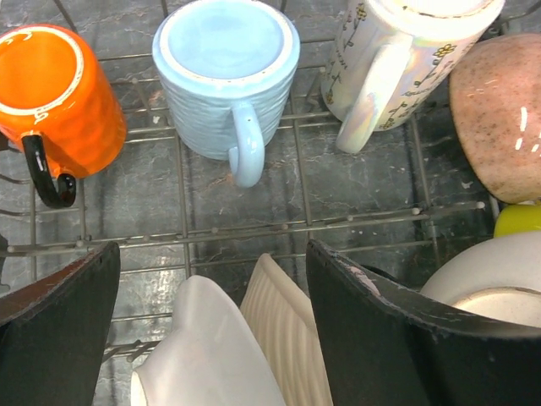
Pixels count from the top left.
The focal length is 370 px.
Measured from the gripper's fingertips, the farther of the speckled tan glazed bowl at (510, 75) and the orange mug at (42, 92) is the speckled tan glazed bowl.
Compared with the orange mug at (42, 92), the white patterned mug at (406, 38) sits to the right in the photo.
